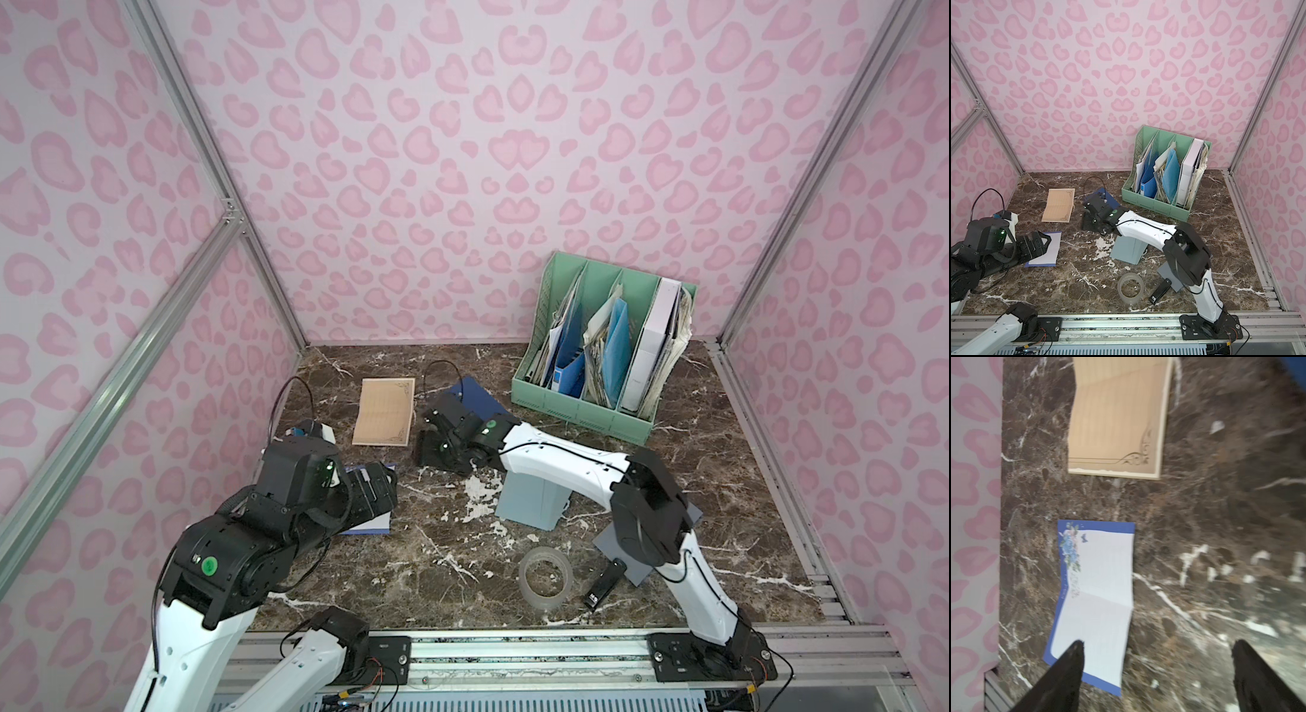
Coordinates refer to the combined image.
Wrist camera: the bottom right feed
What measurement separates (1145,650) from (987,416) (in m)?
0.444

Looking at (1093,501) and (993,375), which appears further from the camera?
(993,375)

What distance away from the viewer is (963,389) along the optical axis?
14.86 inches

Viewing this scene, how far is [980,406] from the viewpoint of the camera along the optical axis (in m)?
0.396

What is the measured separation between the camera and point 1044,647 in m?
0.336

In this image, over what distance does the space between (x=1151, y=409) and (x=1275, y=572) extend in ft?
0.555

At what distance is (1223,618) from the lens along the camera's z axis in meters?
0.164

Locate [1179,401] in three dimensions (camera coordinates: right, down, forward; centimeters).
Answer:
(4.6, -11.0, 18.0)

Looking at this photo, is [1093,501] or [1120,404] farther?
[1093,501]

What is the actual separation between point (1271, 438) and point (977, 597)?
522 millimetres

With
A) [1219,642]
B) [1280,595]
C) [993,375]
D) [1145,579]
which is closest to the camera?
[1280,595]

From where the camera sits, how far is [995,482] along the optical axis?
0.432 m

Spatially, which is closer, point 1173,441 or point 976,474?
point 1173,441

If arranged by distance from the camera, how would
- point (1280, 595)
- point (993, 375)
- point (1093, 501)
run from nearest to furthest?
point (1280, 595), point (1093, 501), point (993, 375)

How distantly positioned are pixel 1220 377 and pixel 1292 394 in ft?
0.182

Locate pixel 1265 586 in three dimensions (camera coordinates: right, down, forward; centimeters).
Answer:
(10.3, 3.6, 14.3)

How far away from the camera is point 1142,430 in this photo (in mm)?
203

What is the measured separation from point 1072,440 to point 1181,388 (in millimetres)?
140

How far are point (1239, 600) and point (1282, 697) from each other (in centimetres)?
10.6

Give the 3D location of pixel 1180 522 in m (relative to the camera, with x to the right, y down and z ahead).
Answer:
(0.048, -0.010, 0.186)

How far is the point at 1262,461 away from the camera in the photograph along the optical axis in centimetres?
14.1

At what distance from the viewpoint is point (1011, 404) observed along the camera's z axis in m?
0.362

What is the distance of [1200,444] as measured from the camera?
0.558 ft
